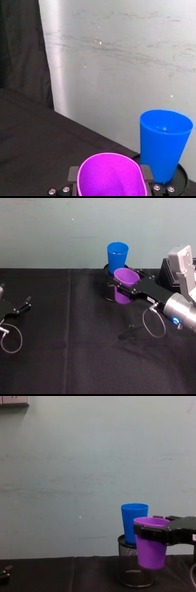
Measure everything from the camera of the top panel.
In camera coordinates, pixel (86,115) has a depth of 41 in.
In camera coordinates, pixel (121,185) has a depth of 6 in.
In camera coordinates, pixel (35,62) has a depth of 37 in.
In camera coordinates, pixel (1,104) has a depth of 27 in.
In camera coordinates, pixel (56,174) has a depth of 16 in.
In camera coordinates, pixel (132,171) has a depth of 6 in.
